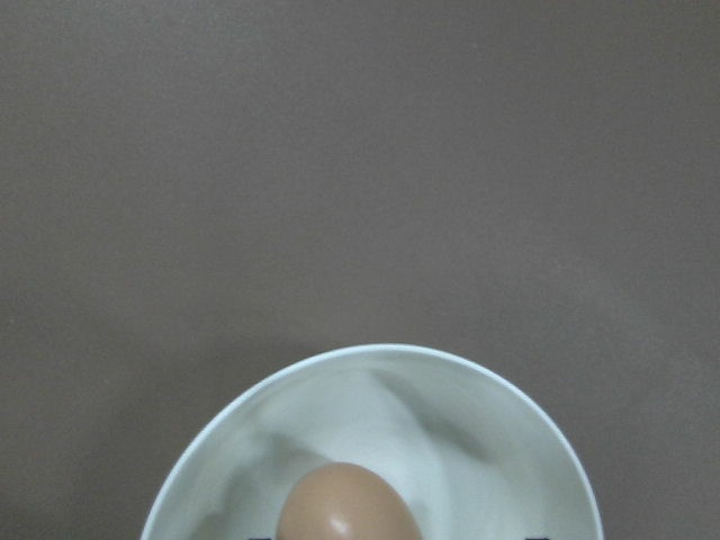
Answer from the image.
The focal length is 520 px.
For pixel 323,52 versus pixel 244,394, closer to the camera is pixel 244,394.
For pixel 488,189 versus pixel 100,435, closer to the camera is pixel 100,435.
For pixel 602,70 versus pixel 129,332, closer to the camera is pixel 129,332.
